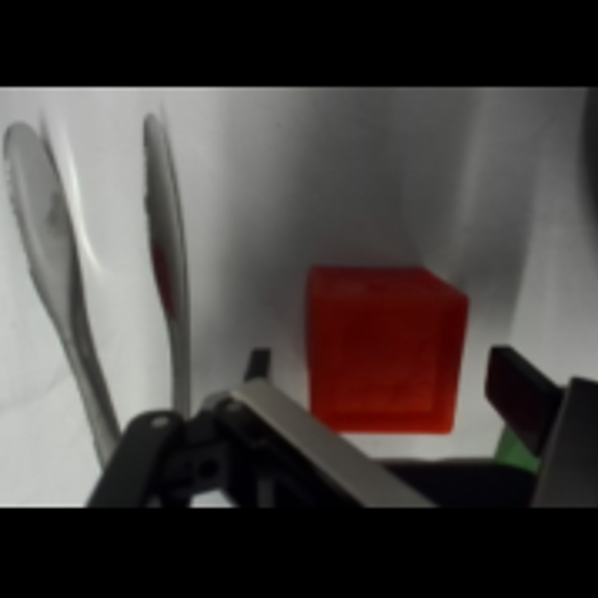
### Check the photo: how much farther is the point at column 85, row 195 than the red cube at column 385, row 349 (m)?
Around 0.032 m.

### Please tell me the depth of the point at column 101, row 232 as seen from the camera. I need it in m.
Around 0.185 m.

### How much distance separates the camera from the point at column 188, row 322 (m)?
Around 0.195 m.

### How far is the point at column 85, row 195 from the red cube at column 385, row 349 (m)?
Around 0.147 m.

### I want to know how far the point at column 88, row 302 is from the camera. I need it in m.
Around 0.194 m.

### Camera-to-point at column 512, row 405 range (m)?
Around 0.131 m.

